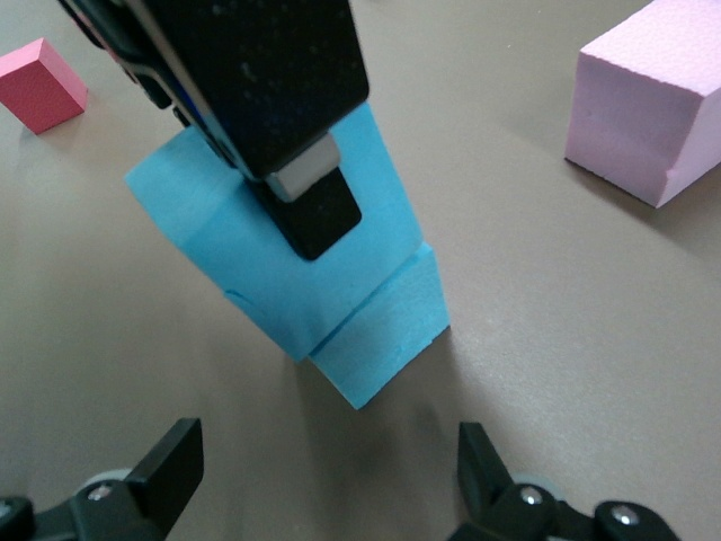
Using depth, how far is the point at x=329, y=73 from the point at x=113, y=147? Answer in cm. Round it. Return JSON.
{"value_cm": 40}
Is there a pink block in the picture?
Yes, there is.
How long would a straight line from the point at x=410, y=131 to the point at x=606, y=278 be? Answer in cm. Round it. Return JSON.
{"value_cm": 16}
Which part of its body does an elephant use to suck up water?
An elephant sucks up water with its trunk.
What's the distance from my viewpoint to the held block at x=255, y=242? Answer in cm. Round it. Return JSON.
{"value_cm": 11}
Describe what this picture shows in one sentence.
A dark gripper is at a blue block above a plain grey surface, with a small pink block on the left, a larger pale purple block on the right, and two black gripper fingers at the bottom edge.
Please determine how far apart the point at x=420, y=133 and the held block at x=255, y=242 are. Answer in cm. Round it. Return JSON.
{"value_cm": 21}
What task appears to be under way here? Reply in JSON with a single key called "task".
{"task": "handling coloured blocks with a gripper"}
